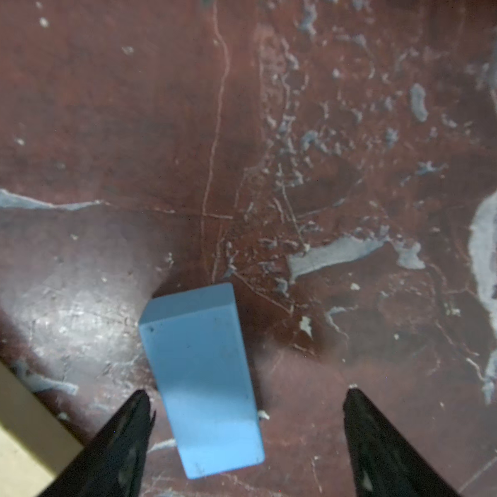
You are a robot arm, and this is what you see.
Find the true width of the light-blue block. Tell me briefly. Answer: A gripper closing on the light-blue block needs an opening of about 0.029 metres.
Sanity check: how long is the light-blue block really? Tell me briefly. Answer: A ruler laid along the light-blue block would read about 0.063 metres.
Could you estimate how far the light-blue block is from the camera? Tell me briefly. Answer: The camera sees the light-blue block at a depth of 0.082 metres.
